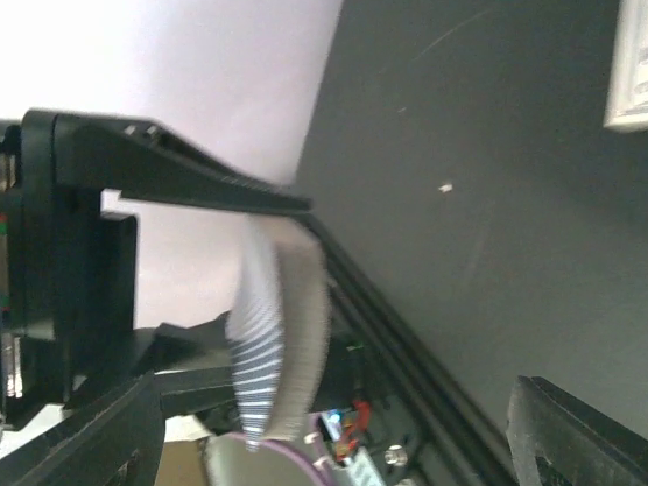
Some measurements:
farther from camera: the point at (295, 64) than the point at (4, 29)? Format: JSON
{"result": true}

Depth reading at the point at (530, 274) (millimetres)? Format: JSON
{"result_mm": 266}

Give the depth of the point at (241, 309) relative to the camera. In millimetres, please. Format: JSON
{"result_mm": 165}

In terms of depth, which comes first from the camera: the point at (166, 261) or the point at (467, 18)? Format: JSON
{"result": "point at (467, 18)"}

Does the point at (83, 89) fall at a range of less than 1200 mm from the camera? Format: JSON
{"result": true}

